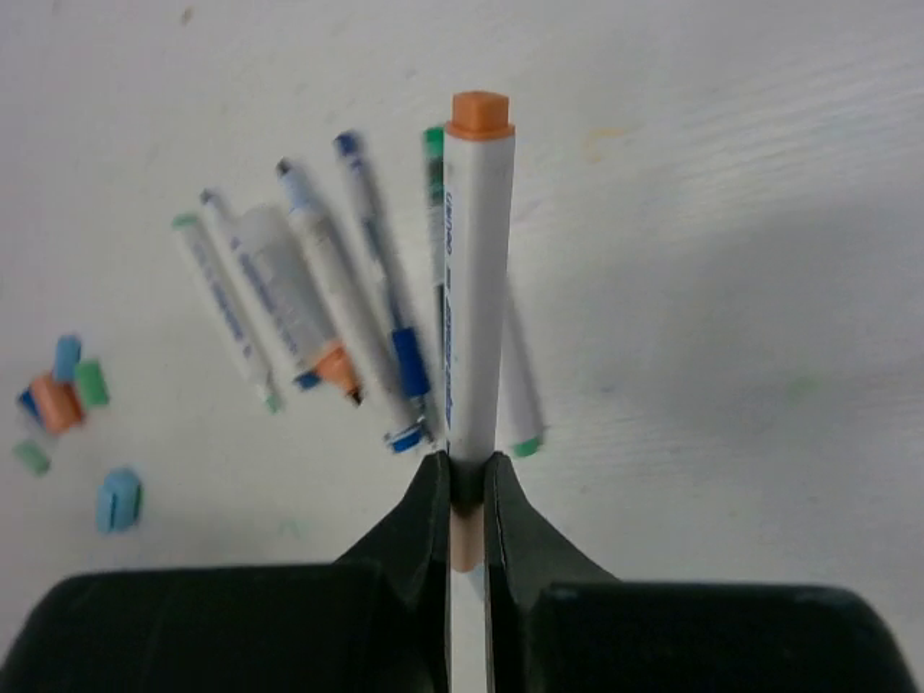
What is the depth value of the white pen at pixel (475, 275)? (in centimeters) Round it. 11 centimeters
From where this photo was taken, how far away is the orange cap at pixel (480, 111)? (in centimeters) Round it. 9 centimeters
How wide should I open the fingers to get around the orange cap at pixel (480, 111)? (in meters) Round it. 0.01 meters
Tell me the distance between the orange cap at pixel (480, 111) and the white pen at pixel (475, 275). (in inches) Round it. 1 inch
